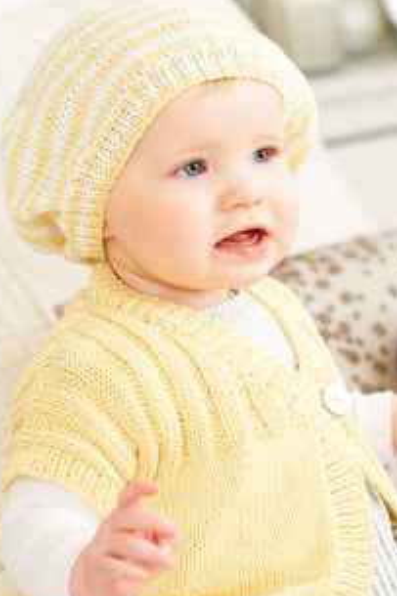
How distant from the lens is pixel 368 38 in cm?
252

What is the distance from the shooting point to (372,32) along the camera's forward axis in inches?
99.2

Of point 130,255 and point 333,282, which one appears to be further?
point 333,282

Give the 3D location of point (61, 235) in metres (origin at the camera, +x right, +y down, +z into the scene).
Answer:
(-0.10, -0.04, 1.08)

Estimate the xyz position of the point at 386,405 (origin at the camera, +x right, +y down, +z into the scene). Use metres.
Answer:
(0.14, 0.08, 1.15)

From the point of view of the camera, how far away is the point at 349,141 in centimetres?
224

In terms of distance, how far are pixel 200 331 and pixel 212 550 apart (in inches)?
5.9

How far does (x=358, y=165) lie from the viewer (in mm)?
2244

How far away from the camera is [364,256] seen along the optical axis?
4.53 ft

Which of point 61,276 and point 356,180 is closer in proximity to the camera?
point 61,276

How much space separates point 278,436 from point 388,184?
1327 mm

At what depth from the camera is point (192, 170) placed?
1.01 m

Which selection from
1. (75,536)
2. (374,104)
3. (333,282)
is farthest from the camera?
(374,104)

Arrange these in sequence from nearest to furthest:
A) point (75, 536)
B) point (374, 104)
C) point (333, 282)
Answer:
point (75, 536) → point (333, 282) → point (374, 104)

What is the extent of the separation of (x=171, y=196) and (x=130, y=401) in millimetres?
137

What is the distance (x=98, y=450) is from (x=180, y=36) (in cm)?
28

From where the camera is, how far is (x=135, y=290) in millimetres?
1051

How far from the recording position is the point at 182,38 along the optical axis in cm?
101

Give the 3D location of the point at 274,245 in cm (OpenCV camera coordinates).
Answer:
(5, -4, 103)

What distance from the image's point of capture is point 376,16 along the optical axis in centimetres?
254

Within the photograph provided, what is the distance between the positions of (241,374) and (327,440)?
8 cm

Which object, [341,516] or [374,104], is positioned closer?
[341,516]

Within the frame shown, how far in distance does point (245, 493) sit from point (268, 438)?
0.14 feet
